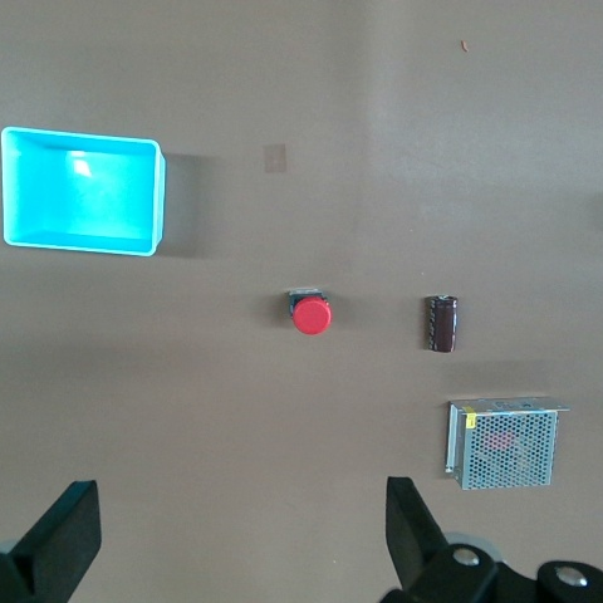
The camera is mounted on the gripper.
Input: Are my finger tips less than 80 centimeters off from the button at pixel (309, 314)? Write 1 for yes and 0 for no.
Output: 1
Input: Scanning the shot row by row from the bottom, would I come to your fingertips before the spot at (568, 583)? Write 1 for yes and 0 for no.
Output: 0
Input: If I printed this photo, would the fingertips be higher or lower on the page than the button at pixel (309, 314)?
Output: lower
